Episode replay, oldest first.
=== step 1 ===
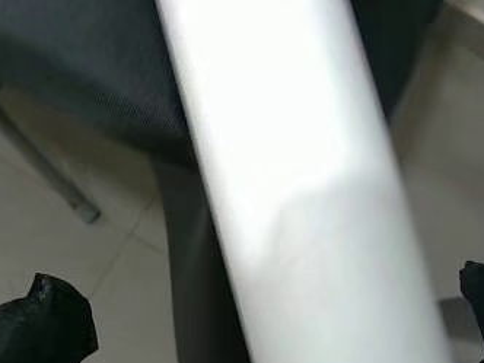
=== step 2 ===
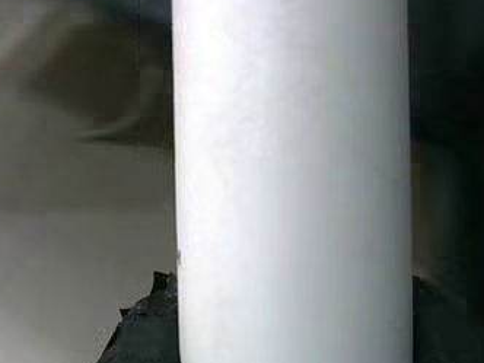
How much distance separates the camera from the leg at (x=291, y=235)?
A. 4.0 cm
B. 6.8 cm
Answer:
B
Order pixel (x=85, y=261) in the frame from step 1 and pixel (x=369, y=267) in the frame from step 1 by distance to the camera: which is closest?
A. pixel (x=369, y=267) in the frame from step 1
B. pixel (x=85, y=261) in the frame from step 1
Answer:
A
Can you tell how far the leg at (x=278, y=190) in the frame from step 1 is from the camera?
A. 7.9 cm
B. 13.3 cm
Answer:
A
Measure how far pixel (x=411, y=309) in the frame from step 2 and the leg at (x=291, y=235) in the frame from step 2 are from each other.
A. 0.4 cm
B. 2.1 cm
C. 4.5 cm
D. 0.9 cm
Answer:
B
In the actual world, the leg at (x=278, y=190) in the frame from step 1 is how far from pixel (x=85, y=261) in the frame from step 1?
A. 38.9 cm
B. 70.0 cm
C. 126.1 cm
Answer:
B
